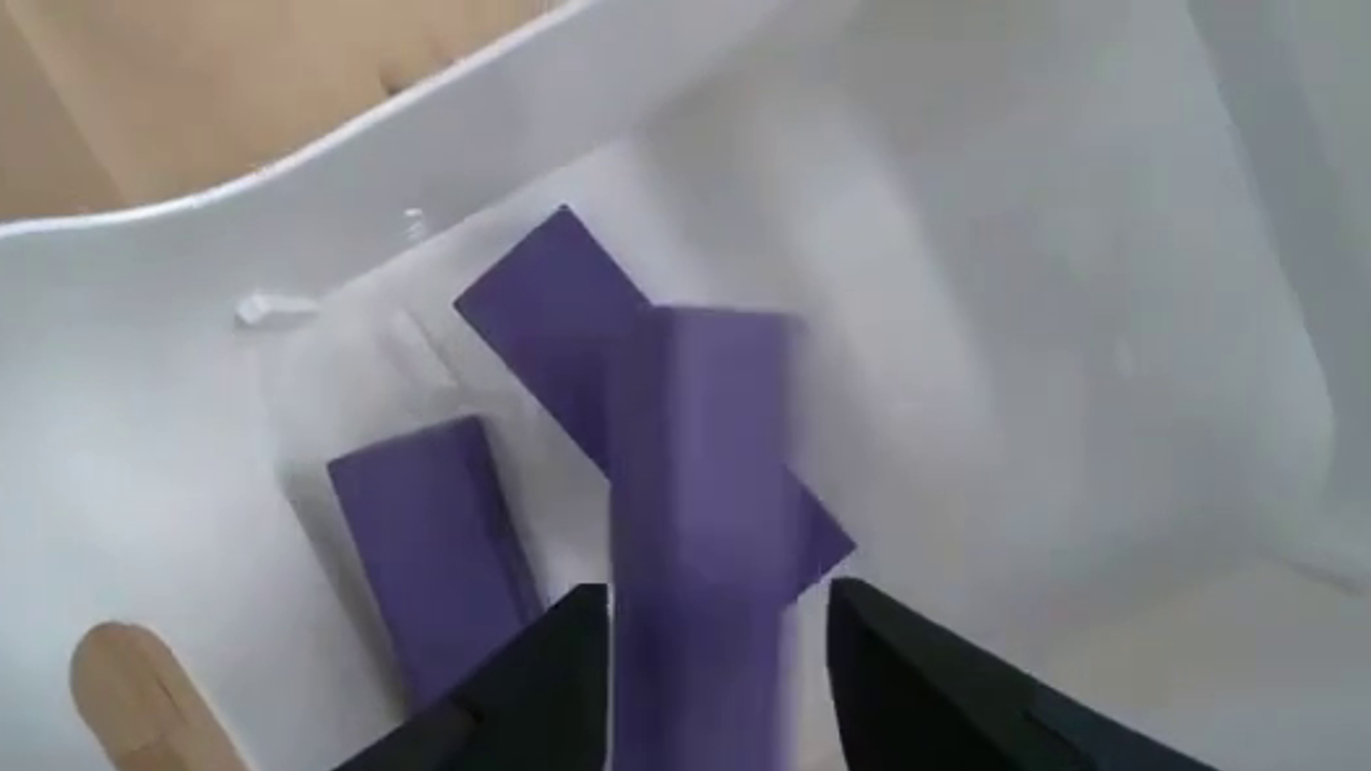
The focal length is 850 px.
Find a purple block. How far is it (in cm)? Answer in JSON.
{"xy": [418, 493], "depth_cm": 14.1}
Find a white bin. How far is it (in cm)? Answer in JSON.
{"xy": [1090, 209], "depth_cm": 14.6}
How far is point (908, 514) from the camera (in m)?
0.157
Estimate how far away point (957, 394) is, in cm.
15.2
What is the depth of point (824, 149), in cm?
14.5
